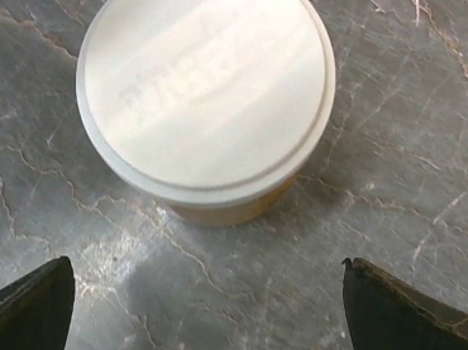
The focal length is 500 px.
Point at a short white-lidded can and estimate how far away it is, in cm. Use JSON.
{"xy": [205, 81], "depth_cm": 12.1}
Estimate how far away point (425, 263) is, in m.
0.18
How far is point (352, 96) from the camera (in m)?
0.19
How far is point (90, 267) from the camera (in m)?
0.19
